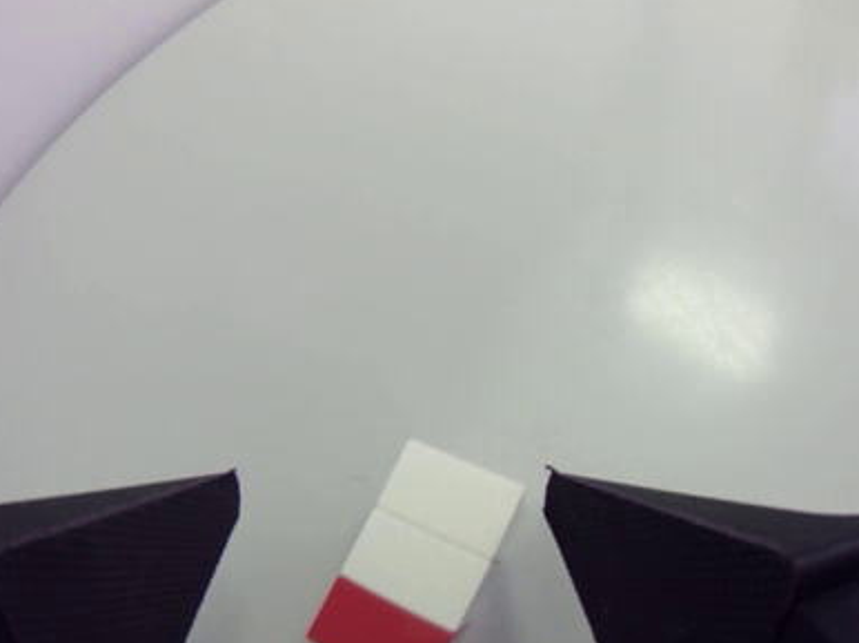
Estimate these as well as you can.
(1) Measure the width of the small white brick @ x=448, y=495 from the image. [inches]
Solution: 0.7
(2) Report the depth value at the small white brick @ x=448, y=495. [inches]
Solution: 4.5
